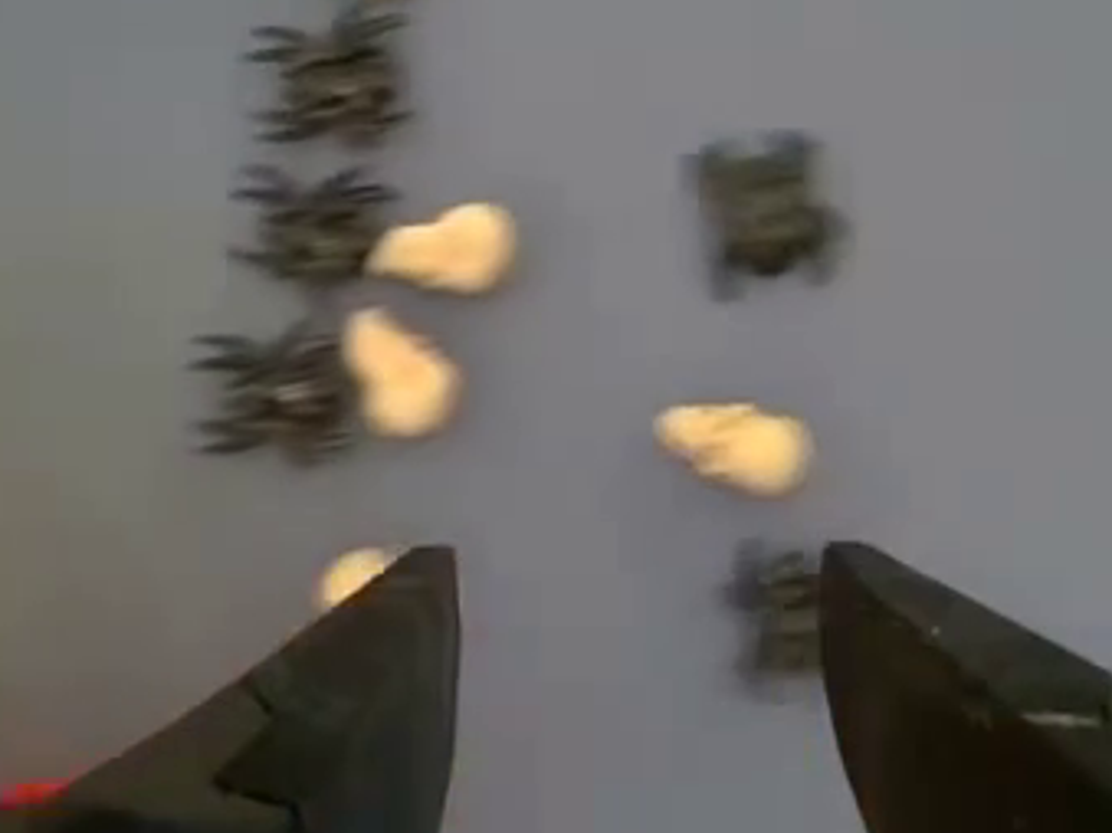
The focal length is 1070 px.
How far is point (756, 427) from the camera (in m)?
0.192
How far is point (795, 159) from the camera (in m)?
0.204
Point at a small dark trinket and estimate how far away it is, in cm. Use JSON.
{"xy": [772, 221], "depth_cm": 20.2}
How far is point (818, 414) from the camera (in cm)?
20.1
